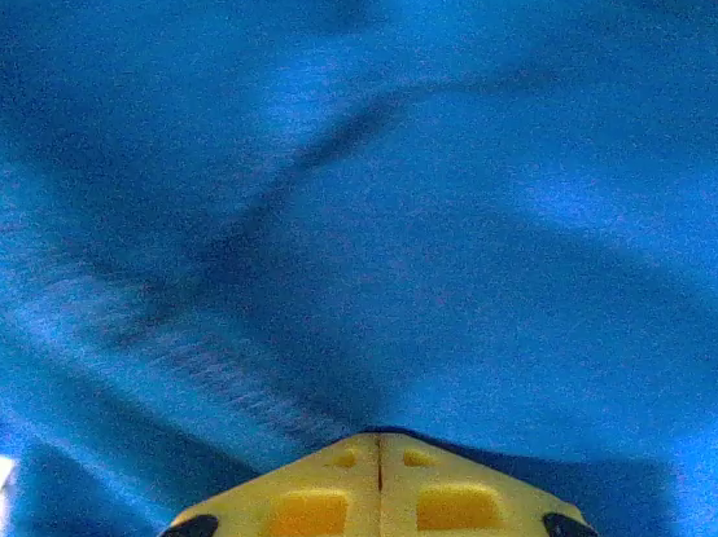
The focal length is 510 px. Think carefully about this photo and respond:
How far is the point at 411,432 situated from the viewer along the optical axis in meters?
0.088

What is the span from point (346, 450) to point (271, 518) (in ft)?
0.057

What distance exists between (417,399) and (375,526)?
0.028 m

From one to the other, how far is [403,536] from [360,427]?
32 millimetres

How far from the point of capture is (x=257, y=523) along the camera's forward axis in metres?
0.064

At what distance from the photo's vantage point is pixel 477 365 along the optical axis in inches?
3.26

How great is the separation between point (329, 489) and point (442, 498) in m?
0.016

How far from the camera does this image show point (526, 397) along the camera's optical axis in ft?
0.267

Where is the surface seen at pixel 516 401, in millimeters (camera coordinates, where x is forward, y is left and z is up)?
(82, -26, -22)

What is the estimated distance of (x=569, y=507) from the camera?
0.213 ft

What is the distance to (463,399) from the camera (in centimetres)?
8.4

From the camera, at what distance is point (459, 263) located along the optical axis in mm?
81

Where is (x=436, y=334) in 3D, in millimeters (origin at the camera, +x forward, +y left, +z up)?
(84, -13, -11)

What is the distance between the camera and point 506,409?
0.271ft

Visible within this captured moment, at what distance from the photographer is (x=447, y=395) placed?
0.085 m

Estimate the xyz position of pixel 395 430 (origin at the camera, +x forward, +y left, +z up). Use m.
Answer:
(0.088, -0.006, -0.028)
